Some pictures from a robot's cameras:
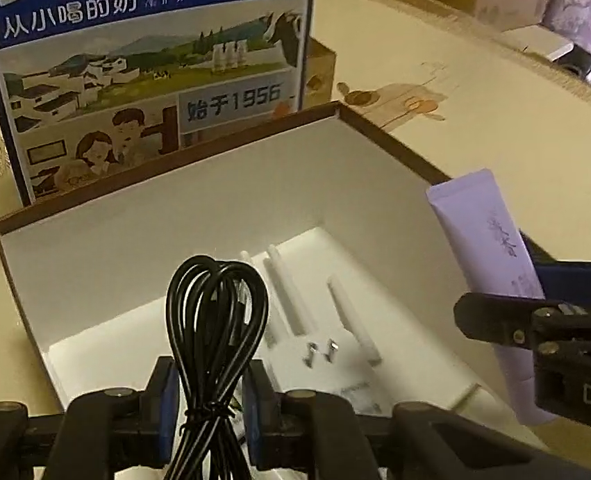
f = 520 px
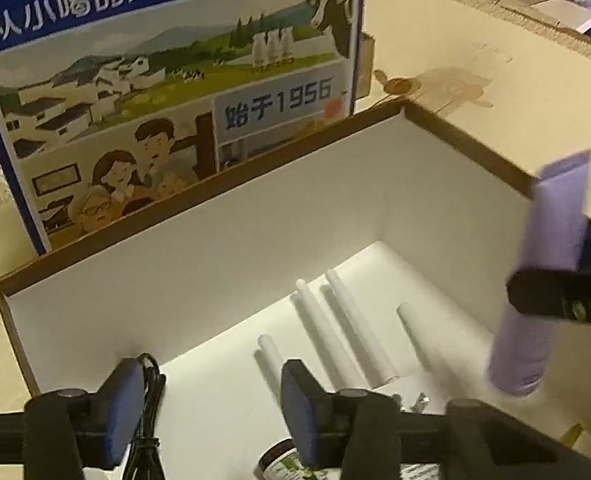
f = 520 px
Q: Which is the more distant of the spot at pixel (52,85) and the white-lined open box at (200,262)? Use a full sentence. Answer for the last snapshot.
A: Of the spot at pixel (52,85) and the white-lined open box at (200,262), the more distant from the viewpoint is the white-lined open box at (200,262).
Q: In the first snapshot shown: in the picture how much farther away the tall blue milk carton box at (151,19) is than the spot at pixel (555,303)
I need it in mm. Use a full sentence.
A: The tall blue milk carton box at (151,19) is farther from the camera than the spot at pixel (555,303) by 120 millimetres.
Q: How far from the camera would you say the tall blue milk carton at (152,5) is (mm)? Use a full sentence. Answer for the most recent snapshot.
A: The camera is separated from the tall blue milk carton at (152,5) by 218 millimetres.
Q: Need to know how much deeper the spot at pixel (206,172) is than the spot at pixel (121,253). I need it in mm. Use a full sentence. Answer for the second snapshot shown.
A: The depth offset of the spot at pixel (206,172) relative to the spot at pixel (121,253) is 81 millimetres.
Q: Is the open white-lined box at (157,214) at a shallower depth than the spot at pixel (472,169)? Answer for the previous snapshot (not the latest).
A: yep
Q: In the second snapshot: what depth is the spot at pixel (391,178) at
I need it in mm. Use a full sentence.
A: The spot at pixel (391,178) sits 324 millimetres from the camera.
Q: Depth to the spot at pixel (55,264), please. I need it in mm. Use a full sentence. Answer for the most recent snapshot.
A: The distance from the camera to the spot at pixel (55,264) is 201 millimetres.
